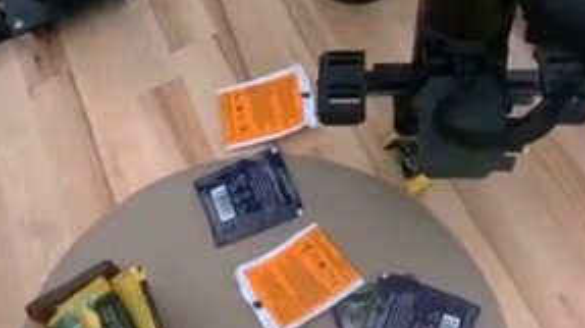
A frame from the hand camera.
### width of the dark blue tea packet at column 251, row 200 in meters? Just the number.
0.073

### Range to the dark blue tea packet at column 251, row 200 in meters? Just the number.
0.533

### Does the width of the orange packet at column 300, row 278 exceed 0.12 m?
No.

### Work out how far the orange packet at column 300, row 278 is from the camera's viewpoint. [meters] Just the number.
0.502

